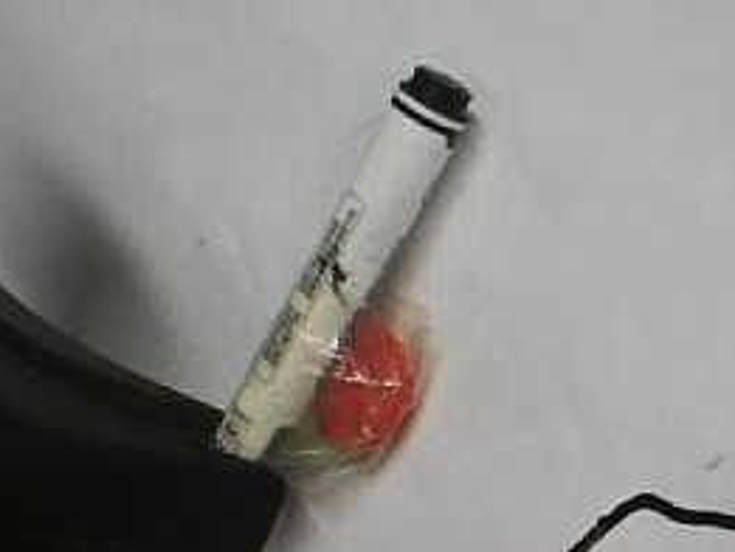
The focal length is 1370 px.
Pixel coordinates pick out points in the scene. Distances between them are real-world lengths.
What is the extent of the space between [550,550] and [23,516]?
0.320 feet

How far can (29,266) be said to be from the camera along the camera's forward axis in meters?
0.419

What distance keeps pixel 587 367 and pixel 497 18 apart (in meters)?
0.076

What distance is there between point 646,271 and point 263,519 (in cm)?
10.1

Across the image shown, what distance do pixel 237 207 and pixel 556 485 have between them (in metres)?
0.122

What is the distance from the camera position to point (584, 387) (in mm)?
258

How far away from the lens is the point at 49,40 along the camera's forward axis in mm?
418

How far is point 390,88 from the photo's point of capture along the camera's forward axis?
0.307 meters

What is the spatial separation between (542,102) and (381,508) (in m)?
0.093

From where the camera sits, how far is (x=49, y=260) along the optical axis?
1.348 feet

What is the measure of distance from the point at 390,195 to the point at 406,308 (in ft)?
0.102

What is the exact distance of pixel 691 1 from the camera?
248 mm

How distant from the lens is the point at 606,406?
0.831ft

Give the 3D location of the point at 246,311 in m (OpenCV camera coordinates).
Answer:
(-0.029, 0.009, 0.339)

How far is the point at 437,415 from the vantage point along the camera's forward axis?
0.940 feet

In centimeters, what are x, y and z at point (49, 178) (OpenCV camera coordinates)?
(-9.0, -2.7, 41.4)

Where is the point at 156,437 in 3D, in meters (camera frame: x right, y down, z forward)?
(-0.041, 0.032, 0.278)

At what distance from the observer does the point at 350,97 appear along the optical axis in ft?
1.039
